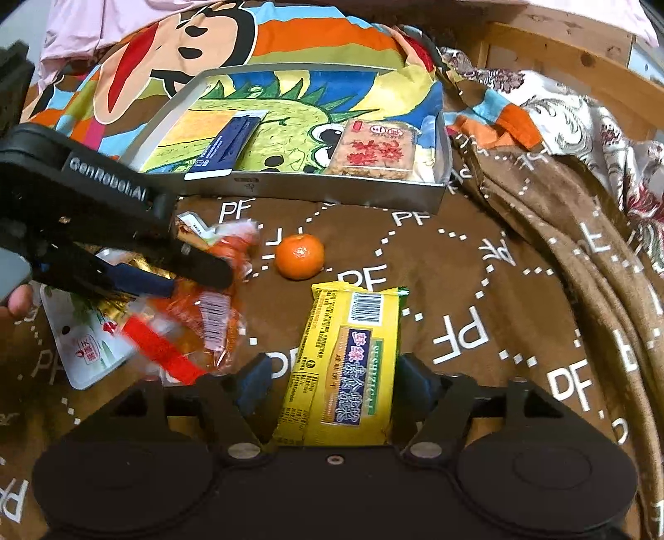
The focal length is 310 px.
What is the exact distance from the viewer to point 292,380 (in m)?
0.139

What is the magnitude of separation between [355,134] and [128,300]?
25.2cm

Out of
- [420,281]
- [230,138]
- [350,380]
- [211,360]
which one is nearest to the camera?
[350,380]

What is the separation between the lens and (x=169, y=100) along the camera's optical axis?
1.080 ft

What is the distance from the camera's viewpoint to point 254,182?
0.248 m

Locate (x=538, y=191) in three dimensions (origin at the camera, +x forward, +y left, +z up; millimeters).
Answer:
(212, -171, 80)

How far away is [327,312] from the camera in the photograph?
6.50 inches

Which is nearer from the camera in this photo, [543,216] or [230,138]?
[543,216]

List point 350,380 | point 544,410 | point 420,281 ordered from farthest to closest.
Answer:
point 420,281, point 350,380, point 544,410

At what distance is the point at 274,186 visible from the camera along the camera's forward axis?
25.0 cm

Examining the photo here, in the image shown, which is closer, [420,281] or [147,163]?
[420,281]

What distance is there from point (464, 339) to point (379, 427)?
71 millimetres

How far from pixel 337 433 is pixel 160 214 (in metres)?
0.118

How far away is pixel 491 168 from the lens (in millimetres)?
258

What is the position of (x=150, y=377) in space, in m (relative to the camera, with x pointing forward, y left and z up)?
(0.148, 0.106, -0.052)

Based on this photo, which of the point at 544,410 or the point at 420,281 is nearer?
the point at 544,410

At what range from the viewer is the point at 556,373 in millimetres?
119

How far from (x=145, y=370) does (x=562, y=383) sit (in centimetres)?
22.5

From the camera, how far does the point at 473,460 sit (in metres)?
0.049

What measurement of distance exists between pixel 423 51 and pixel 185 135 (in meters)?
0.410

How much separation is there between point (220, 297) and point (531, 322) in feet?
0.584

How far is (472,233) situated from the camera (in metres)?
0.209

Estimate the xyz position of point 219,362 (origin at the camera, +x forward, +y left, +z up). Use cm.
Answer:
(15.9, 6.4, -4.2)
